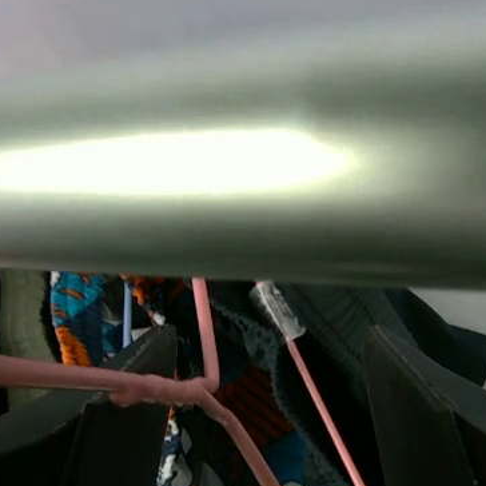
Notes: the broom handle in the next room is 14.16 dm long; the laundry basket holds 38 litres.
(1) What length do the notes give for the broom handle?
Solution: 14.16 dm
(2) What's the horizontal offset of the rail @ (240, 167) from the tool tip in this view?
Solution: left by 0.2 centimeters
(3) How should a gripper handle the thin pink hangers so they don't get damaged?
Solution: grip gently and avoid bending them
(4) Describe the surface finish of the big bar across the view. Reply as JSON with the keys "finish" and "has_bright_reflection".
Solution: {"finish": "smooth and shiny", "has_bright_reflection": true}
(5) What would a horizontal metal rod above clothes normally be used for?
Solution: hanging clothes
